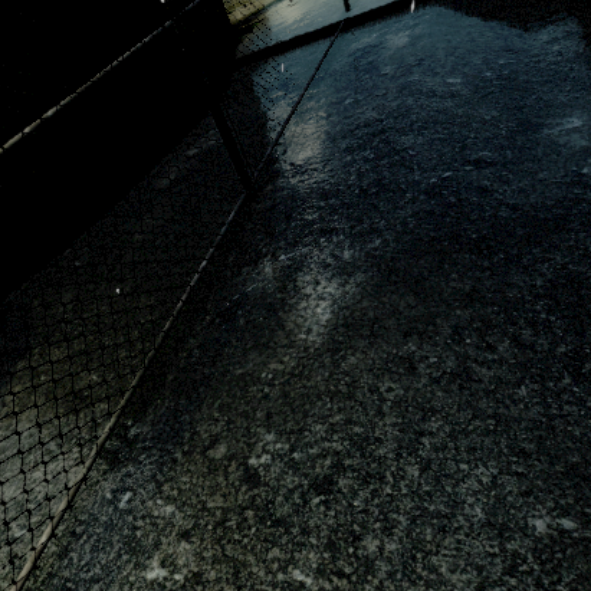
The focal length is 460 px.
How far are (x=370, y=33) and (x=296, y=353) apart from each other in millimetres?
5735

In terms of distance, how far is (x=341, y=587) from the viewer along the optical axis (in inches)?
65.9

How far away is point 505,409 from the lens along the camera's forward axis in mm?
2202

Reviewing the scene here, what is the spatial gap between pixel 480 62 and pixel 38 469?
5.43 metres

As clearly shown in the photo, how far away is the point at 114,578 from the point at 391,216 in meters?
2.65

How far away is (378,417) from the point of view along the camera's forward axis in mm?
2165

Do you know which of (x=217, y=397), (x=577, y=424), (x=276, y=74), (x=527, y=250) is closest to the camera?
(x=577, y=424)

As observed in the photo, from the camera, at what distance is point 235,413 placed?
7.77 feet

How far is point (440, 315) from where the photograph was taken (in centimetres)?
257

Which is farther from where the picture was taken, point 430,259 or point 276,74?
point 276,74

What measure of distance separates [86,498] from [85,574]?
392 mm

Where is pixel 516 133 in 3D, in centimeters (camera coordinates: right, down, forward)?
(173, -130, 401)

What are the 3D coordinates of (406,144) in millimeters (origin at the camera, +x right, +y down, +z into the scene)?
(865, -1224, 3944)

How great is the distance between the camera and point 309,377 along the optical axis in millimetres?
2407

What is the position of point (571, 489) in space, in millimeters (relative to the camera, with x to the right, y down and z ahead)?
(1063, 765, 1954)

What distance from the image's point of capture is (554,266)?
9.05 ft

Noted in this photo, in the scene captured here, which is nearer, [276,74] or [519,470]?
[519,470]

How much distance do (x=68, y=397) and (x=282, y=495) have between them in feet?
5.64

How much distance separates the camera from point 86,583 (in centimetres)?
189

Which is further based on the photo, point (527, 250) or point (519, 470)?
point (527, 250)

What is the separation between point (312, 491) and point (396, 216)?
6.47ft

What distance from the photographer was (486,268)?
280 centimetres

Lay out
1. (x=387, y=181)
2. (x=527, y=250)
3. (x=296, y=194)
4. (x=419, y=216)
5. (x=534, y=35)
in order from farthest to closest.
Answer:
(x=534, y=35)
(x=296, y=194)
(x=387, y=181)
(x=419, y=216)
(x=527, y=250)
